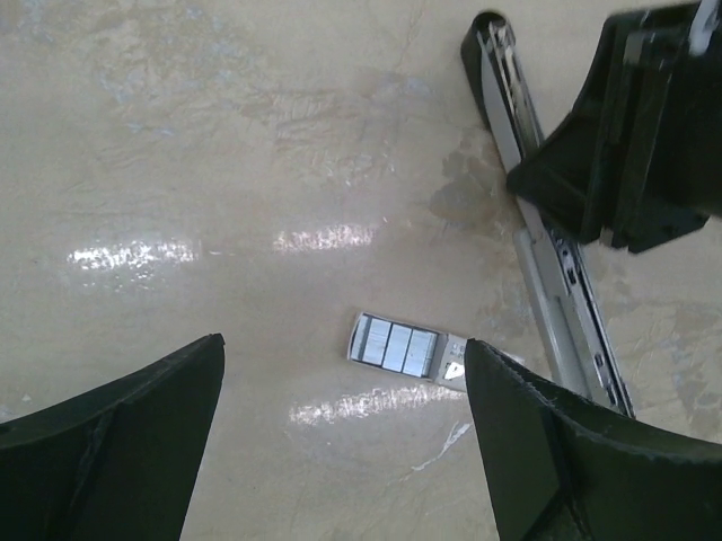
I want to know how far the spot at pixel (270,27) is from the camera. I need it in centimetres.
26.7 centimetres
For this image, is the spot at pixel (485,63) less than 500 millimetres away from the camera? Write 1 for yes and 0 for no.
1
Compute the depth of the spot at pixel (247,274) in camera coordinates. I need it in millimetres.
256 millimetres
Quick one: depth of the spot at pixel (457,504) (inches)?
10.9 inches
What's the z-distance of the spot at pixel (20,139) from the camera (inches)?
9.2 inches
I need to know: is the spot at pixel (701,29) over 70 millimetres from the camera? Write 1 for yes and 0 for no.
1
